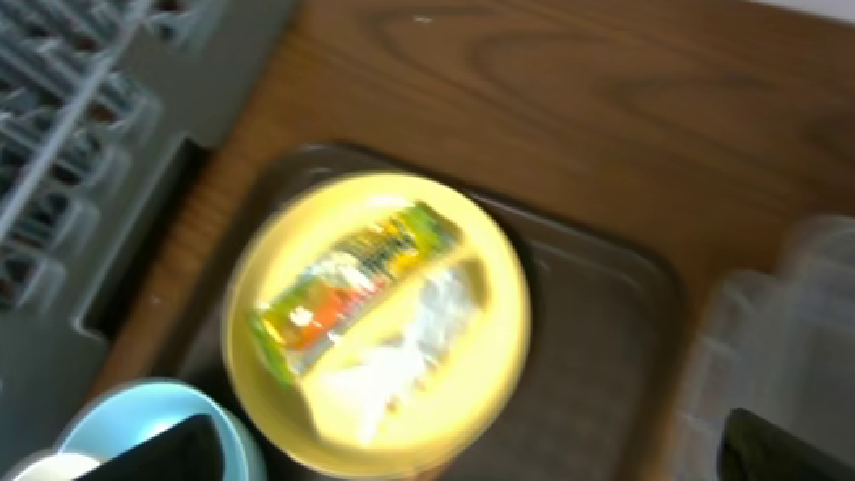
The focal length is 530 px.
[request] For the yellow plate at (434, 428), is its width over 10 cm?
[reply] yes
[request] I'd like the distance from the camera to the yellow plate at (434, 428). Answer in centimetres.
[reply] 30
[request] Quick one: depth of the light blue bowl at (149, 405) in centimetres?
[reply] 30
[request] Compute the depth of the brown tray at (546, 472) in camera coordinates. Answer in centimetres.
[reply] 30
